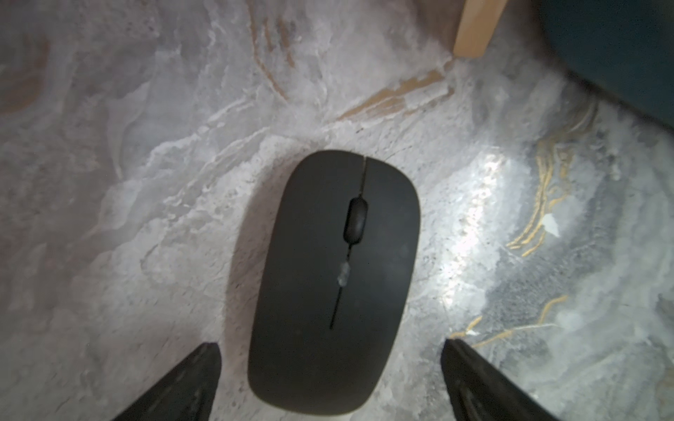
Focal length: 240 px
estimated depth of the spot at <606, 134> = 109 millimetres
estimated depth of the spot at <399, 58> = 98 millimetres
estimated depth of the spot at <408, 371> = 120 millimetres
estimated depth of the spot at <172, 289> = 105 millimetres
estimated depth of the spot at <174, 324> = 108 millimetres
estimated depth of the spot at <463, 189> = 108 millimetres
